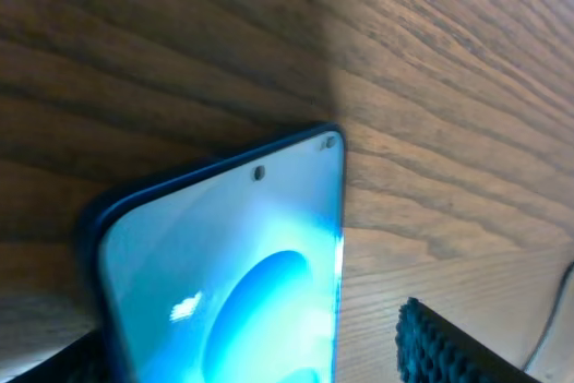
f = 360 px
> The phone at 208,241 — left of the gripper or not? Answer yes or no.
Yes.
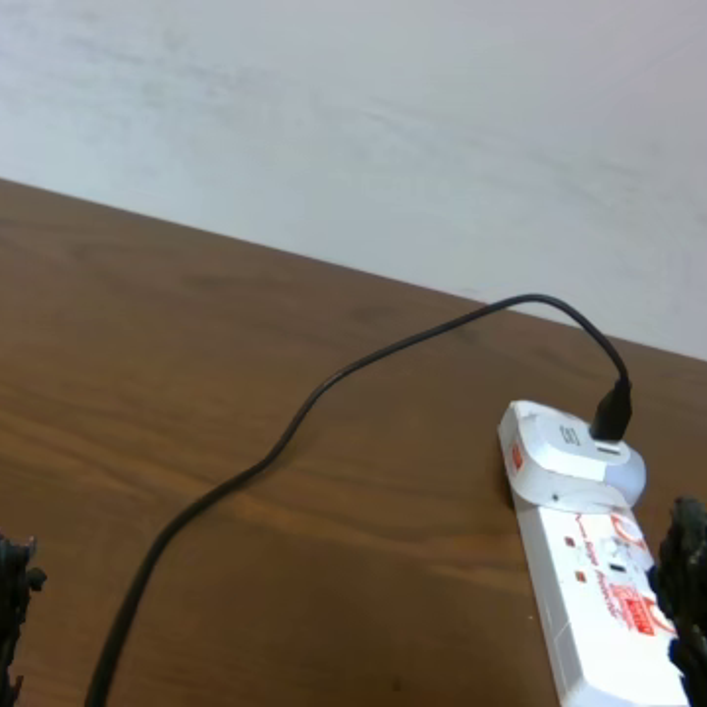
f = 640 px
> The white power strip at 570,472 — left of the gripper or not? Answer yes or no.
No.
